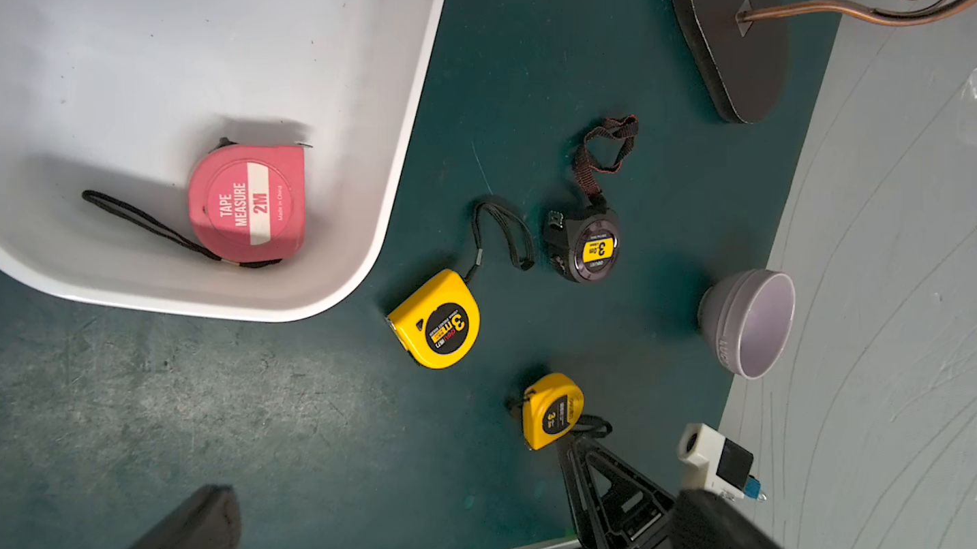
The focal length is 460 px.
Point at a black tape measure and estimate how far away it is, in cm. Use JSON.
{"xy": [580, 234], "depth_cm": 35.9}
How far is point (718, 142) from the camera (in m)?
0.49
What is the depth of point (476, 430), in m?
0.39
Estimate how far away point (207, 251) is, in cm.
24.3
